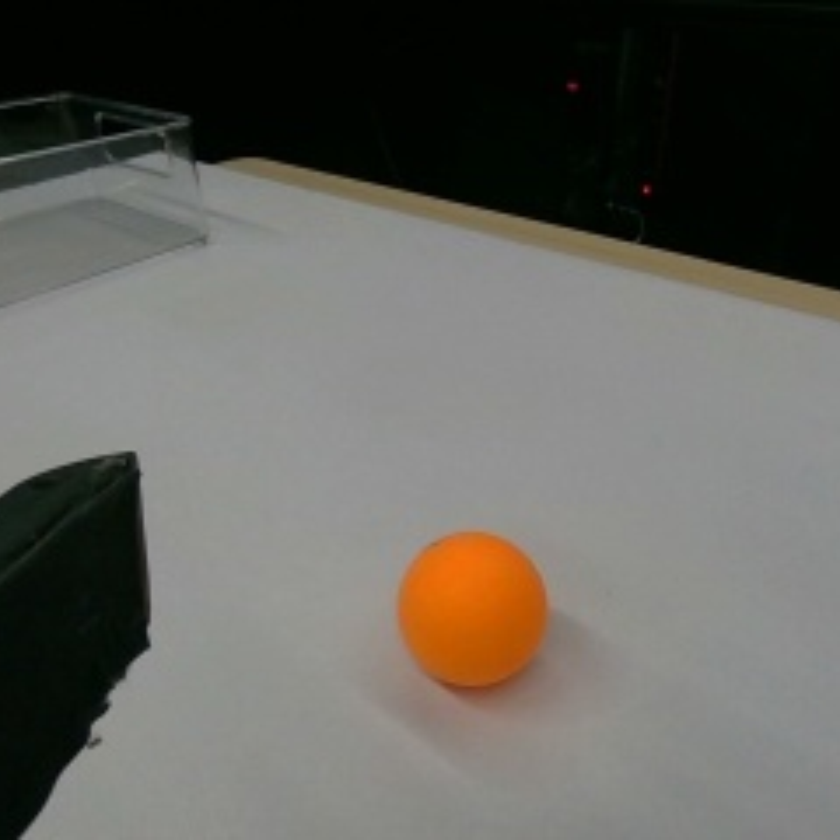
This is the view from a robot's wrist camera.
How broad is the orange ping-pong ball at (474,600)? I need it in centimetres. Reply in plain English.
I'd say 3.7 centimeters.
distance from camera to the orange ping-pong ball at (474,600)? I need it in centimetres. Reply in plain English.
Maybe 18.1 centimeters.
